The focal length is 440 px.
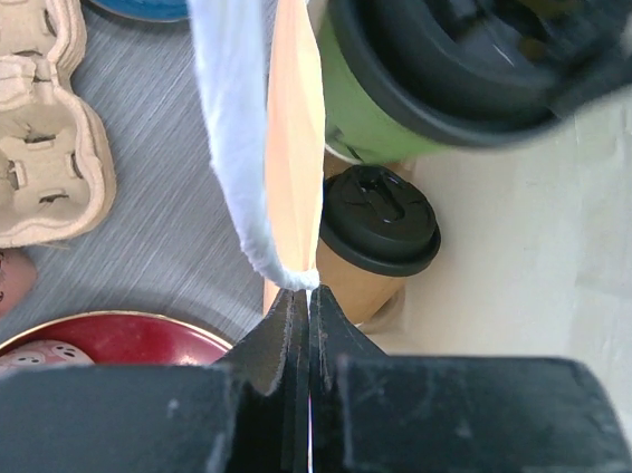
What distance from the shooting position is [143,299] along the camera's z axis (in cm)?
36.4

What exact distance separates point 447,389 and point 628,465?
0.013 meters

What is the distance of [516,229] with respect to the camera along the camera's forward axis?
219 millimetres

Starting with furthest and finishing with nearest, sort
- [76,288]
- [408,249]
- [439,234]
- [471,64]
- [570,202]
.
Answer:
[76,288]
[439,234]
[408,249]
[570,202]
[471,64]

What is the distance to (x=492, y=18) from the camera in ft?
0.352

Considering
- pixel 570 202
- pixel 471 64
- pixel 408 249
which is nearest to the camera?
pixel 471 64

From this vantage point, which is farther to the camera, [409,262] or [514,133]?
[409,262]

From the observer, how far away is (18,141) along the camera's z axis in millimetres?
324

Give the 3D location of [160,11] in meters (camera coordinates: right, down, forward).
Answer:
(-0.118, -0.170, 0.329)

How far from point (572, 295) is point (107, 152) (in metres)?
0.299

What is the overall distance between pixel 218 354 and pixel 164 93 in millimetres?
218

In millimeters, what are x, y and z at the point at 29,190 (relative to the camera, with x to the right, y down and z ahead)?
(-216, -35, 327)

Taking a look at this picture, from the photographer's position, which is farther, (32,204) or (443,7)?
(32,204)

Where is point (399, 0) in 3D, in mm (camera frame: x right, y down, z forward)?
(20, -57, 105)

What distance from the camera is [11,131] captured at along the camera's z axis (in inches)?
12.32

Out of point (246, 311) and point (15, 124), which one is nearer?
point (15, 124)

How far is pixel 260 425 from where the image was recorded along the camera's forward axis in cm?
4.7

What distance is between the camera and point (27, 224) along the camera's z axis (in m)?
0.293

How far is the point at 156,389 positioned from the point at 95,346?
368 millimetres

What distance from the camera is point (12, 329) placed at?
351 mm

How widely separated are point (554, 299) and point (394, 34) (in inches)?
5.46

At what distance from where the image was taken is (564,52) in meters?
0.099
